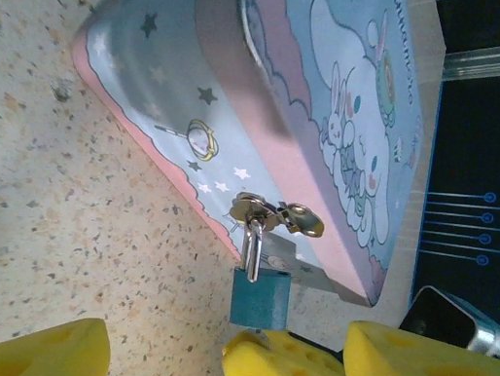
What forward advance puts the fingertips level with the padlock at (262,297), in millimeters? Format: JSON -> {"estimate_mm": 56}
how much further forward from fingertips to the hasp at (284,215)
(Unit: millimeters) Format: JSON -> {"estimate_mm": 58}
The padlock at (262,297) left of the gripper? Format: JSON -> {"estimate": false}
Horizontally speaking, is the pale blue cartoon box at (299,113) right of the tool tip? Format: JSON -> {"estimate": true}
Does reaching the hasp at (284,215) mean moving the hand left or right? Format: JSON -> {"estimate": "right"}
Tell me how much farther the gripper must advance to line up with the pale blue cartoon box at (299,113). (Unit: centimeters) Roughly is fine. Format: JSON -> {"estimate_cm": 4}
